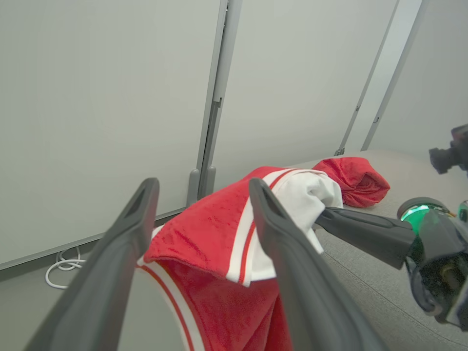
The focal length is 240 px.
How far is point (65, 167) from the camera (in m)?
0.589
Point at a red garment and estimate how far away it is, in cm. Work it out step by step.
Location: (364, 184)
Edge pixels: (335, 158), (375, 203)
Apparent size = sqrt((375 - 335)^2 + (203 - 158)^2) = 60 px
True size: about 12.6 cm
Distance = focal length * true size / apparent size = 240 * 12.6 / 60 = 50.4 cm
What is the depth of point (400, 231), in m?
0.151
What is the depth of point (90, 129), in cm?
58.9
